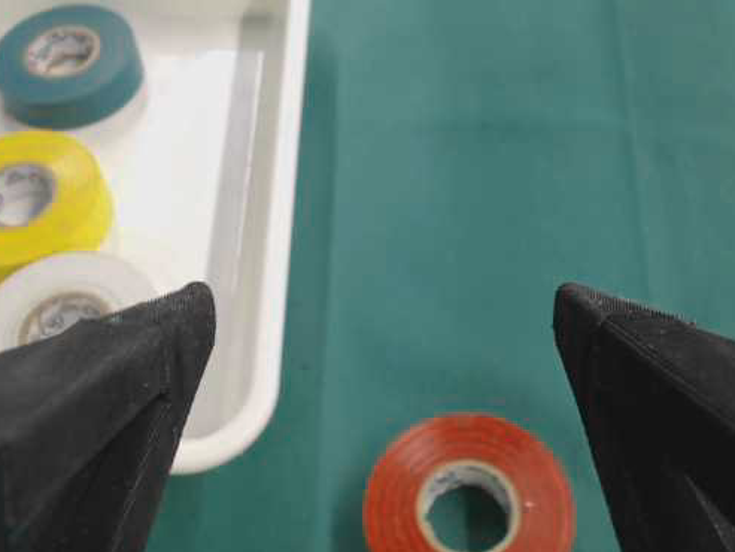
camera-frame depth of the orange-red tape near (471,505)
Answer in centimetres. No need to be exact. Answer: 35 cm
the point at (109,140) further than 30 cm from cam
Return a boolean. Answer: true
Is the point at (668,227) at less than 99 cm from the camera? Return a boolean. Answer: true
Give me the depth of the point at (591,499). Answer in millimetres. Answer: 355 mm
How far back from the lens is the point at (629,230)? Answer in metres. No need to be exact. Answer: 0.42 m
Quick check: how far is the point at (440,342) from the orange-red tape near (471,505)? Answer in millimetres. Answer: 71 mm
